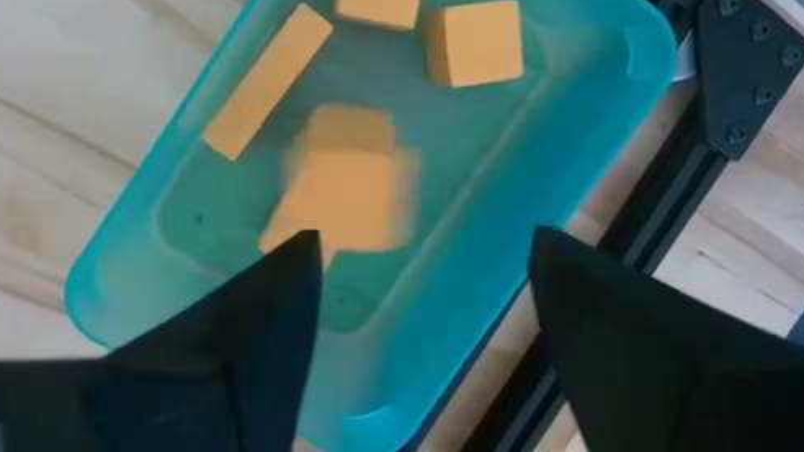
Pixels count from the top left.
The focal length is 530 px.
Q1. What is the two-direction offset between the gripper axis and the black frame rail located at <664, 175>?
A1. right 5.0 inches, down 1.6 inches

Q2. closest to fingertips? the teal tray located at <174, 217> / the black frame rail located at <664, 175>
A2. teal tray

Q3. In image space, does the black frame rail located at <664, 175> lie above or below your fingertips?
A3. above

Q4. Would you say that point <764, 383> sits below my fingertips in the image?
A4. yes

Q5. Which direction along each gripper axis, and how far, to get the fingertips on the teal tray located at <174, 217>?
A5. left 3.8 inches, down 1.8 inches, forward 4.2 inches

